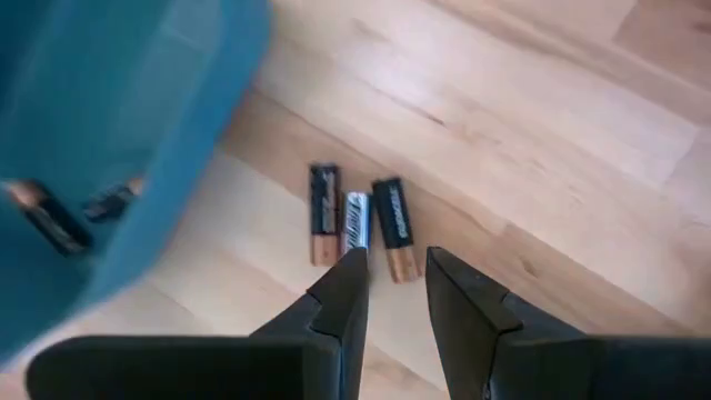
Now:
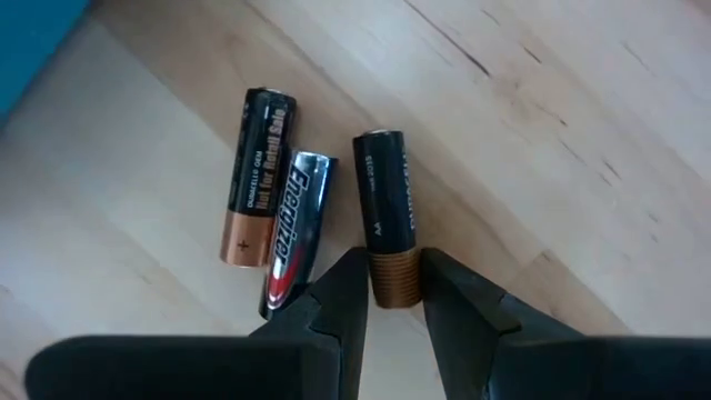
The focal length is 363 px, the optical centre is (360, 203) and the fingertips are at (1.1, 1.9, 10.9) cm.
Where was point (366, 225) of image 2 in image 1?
[383, 234]
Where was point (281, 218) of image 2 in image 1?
[348, 233]
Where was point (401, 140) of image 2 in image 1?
[398, 180]
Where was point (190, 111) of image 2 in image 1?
[278, 185]
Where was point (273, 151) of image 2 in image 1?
[332, 197]
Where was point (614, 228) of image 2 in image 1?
[551, 200]
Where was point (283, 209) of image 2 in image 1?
[348, 228]
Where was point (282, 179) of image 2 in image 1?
[342, 211]
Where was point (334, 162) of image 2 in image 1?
[370, 197]
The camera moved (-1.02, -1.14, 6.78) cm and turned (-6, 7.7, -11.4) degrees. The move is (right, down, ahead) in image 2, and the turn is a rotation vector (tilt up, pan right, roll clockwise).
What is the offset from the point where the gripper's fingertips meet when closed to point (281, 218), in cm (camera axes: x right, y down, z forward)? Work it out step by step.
In image 1: (348, 233)
Lens distortion: small
Corrected for the turn = (348, 233) rotated by (6, -7.7, 11.4) degrees = (297, 187)
Parallax in y = 187 - 218 = -31 px
Pixels from centre = 187 - 203 = -16 px
Depth = (focal length · move down - pixels from centre · move ahead) / parallax = (363 · (-1.14) - (-16) · 6.78) / (-31) = (-413.82 - (-108.48)) / (-31) = -305.34 / (-31) = 9.8 cm
Right of the camera = (x - centre x) · depth / focal length = (281 - 360) · 9.8 / 363 = -2.1 cm
Down from the camera = (y - centre y) · depth / focal length = (218 - 203) · 9.8 / 363 = 0.4 cm
Offset = (right, down, depth) - fingertips = (-2.1, 0.4, 9.8) - (1.1, 1.9, 10.9) = (-3.2, -1.5, -1.1) cm
Between the fingers? maybe
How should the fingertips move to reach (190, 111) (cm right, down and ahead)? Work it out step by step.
In image 1: (278, 185)
Lens distortion: small
Corrected for the turn = (278, 185) rotated by (6, -7.7, 11.4) degrees = (233, 123)
Parallax in x = 233 - 190 = 43 px
Pixels from centre = 233 - 360 = -127 px
Depth = (focal length · move right - pixels from centre · move ahead) / parallax = (363 · (-1.02) - (-127) · 6.78) / 43 = (-370.26 - (-861.06)) / 43 = 490.8 / 43 = 11.4 cm
Right of the camera = (x - centre x) · depth / focal length = (190 - 360) · 11.4 / 363 = -5.3 cm
Down from the camera = (y - centre y) · depth / focal length = (111 - 203) · 11.4 / 363 = -2.9 cm
Offset = (right, down, depth) - fingertips = (-5.3, -2.9, 11.4) - (1.1, 1.9, 10.9) = (-6.4, -4.8, 0.5) cm
Between the fingers? no
